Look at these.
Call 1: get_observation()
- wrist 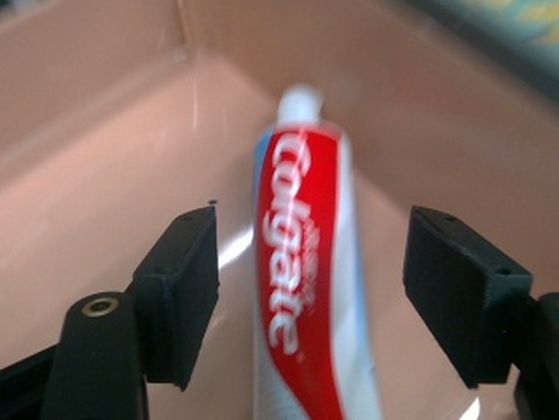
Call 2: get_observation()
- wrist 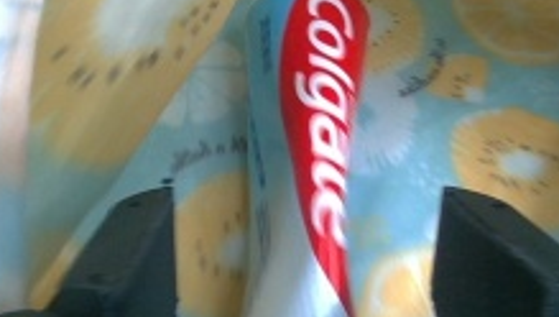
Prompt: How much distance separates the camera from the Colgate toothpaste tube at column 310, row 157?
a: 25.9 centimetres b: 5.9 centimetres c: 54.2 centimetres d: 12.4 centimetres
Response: d

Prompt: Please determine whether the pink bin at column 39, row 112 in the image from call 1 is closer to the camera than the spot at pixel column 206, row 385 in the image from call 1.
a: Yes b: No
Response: b

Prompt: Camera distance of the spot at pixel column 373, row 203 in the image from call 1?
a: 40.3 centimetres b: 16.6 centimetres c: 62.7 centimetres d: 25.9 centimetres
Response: b

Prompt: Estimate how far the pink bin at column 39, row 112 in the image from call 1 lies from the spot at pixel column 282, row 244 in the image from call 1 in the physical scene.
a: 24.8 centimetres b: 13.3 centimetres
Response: b

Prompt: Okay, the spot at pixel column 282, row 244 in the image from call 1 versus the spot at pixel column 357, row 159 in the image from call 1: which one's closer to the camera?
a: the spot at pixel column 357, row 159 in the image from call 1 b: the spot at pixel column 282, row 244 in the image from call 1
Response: b

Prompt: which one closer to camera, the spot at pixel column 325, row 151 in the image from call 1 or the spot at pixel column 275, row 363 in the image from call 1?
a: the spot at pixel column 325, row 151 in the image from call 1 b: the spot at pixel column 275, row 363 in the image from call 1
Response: b

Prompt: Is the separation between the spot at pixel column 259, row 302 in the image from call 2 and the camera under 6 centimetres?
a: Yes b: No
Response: b

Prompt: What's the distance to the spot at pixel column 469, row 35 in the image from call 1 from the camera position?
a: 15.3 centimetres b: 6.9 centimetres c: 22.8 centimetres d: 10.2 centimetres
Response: d

